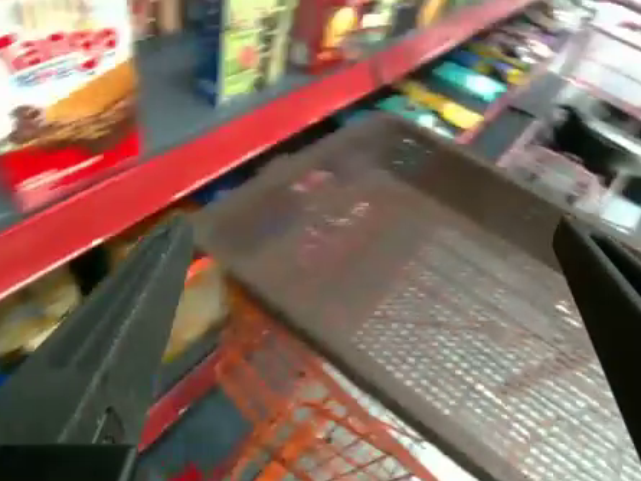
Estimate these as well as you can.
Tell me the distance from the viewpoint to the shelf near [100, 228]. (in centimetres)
36.8cm

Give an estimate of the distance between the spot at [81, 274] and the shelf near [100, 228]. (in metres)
0.364m

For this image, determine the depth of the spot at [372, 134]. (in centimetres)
63.0cm

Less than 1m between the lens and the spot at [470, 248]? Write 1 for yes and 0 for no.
1

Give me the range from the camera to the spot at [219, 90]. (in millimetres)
440mm

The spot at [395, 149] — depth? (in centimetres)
63.7cm

